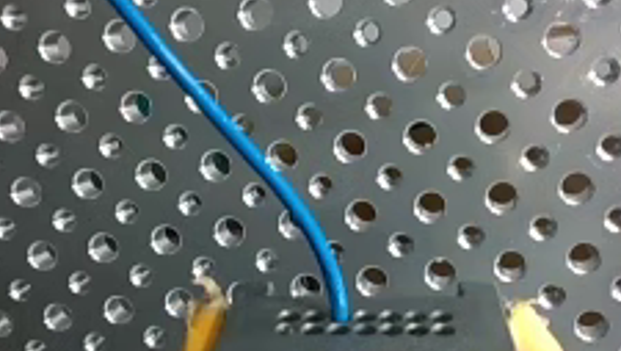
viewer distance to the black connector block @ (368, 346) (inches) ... 4.3
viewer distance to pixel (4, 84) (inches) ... 9.8
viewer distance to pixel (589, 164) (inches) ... 8.7
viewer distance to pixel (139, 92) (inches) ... 9.6
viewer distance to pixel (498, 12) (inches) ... 8.6
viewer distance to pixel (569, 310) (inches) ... 9.1
